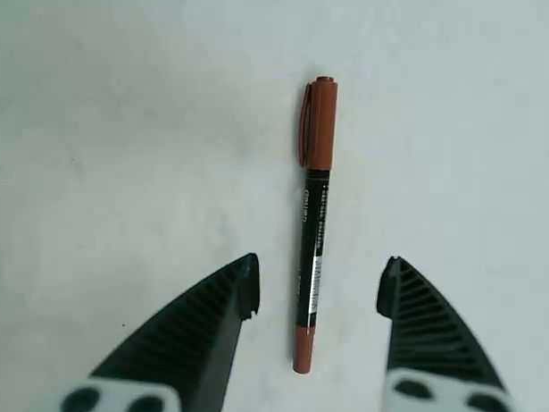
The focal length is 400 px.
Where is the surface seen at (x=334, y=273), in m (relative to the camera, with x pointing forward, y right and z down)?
(0.210, 0.031, 0.035)

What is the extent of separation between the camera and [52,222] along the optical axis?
0.623 ft

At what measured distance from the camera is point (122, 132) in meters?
0.186

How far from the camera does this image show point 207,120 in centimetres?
19.0

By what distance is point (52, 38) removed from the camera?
0.573 feet

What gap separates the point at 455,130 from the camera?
20.5 centimetres

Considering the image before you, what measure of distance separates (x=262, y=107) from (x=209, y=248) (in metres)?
0.073

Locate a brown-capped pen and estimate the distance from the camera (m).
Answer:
[311,234], 0.200 m

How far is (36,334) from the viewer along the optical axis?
19.8cm

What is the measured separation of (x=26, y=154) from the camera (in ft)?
0.601

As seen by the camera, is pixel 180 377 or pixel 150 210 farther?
pixel 150 210

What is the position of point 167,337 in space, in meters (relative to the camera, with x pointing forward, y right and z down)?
(0.095, -0.025, 0.031)

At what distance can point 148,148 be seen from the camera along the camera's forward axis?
189mm

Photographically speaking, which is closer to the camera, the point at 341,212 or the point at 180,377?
the point at 180,377

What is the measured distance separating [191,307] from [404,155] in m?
0.142

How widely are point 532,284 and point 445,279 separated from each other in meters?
0.052

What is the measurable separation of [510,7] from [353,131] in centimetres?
10.0

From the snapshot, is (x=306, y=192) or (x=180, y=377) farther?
(x=306, y=192)
